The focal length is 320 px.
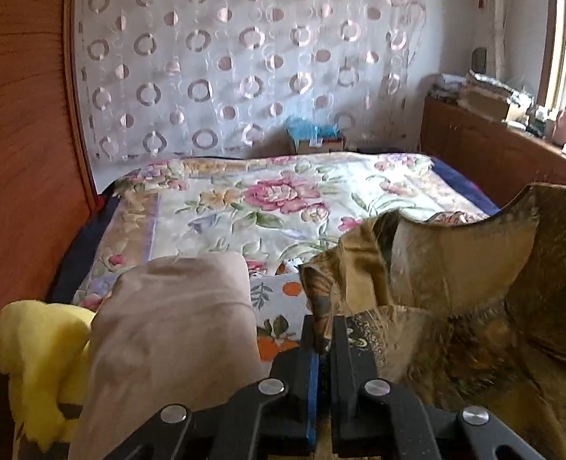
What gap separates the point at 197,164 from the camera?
123.3 centimetres

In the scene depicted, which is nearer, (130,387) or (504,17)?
(130,387)

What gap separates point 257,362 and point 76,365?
0.257 m

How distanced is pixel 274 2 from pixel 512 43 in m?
1.570

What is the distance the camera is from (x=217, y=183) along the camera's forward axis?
3.684ft

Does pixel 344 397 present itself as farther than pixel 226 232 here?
No

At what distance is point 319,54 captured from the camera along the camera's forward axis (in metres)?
1.699

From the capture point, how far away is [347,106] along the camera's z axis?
1896mm

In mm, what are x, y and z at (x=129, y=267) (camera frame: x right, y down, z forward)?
(-345, 76, 651)

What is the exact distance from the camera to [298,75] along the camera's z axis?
5.742 ft

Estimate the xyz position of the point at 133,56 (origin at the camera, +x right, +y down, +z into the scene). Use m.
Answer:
(-0.873, -0.981, 1.472)

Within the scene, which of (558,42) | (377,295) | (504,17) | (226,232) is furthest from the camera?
(504,17)

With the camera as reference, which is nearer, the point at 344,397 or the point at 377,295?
the point at 344,397

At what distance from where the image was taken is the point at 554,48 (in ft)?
3.786

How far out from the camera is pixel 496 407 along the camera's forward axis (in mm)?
130

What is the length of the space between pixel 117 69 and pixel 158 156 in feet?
1.981

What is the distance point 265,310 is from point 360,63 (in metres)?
1.914

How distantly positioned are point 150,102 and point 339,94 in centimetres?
114.0

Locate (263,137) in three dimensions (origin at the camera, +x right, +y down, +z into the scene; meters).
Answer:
(-0.130, -0.566, 1.893)

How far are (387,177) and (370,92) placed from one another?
976mm

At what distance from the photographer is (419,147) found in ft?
6.982

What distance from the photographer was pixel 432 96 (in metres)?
1.917

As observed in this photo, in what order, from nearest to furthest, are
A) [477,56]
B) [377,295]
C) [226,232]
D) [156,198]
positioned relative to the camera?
[377,295] < [226,232] < [156,198] < [477,56]
